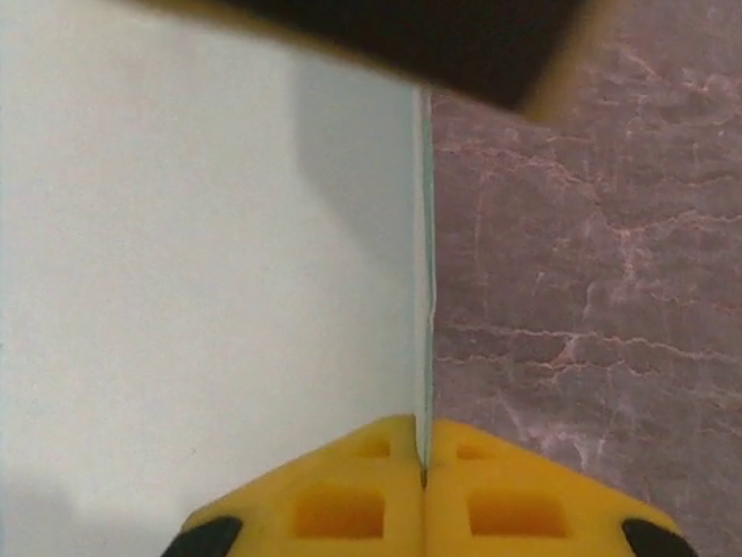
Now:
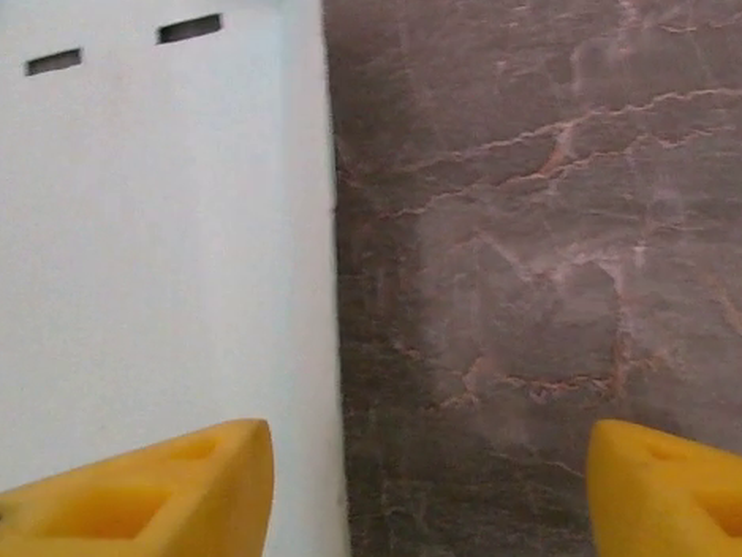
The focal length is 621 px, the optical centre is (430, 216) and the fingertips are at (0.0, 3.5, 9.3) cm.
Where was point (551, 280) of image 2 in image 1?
[540, 445]
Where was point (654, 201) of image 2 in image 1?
[618, 410]
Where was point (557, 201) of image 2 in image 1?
[556, 389]
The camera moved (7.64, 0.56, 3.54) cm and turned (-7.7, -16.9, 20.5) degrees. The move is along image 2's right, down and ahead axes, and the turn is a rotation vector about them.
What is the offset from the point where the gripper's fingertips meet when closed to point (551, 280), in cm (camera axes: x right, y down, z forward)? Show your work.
Match in image 1: (540, 445)
Lens distortion: small
With the camera's turn undone = (540, 445) rotated by (7.7, 16.9, -20.5) degrees = (802, 286)
Parallax in x = 802 - 551 = 251 px
Pixels from centre = 802 - 430 = 372 px
Depth = (focal length · move right - pixels from centre · move ahead) / parallax = (621 · 7.64 - 372 · 3.54) / 251 = (4744.44 - 1316.88) / 251 = 3427.56 / 251 = 13.7 cm
Right of the camera = (x - centre x) · depth / focal length = (551 - 430) · 13.7 / 621 = 2.7 cm
Down from the camera = (y - centre y) · depth / focal length = (280 - 216) · 13.7 / 621 = 1.4 cm
Offset = (right, down, depth) - fingertips = (2.7, 1.4, 13.7) - (0.0, 3.5, 9.3) = (2.7, -2.1, 4.4) cm
Between the fingers? no
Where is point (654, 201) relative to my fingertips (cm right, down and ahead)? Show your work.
Match in image 1: (618, 410)
Lens distortion: small
With the camera's turn undone = (618, 410) rotated by (7.7, 16.9, -20.5) degrees = (885, 224)
Parallax in x = 885 - 654 = 231 px
Pixels from centre = 885 - 430 = 455 px
Depth = (focal length · move right - pixels from centre · move ahead) / parallax = (621 · 7.64 - 455 · 3.54) / 231 = (4744.44 - 1610.7) / 231 = 3133.74 / 231 = 13.6 cm
Right of the camera = (x - centre x) · depth / focal length = (654 - 430) · 13.6 / 621 = 4.9 cm
Down from the camera = (y - centre y) · depth / focal length = (201 - 216) · 13.6 / 621 = -0.3 cm
Offset = (right, down, depth) - fingertips = (4.9, -0.3, 13.6) - (0.0, 3.5, 9.3) = (4.9, -3.8, 4.3) cm
Between the fingers? no
